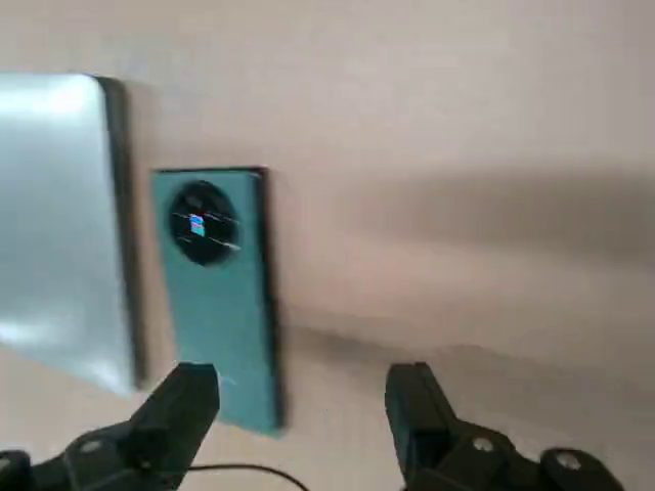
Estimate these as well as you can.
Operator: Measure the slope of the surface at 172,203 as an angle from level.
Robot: 8°.
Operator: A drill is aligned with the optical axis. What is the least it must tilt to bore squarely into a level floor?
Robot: 27°.
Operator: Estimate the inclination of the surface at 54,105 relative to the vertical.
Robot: 89°.
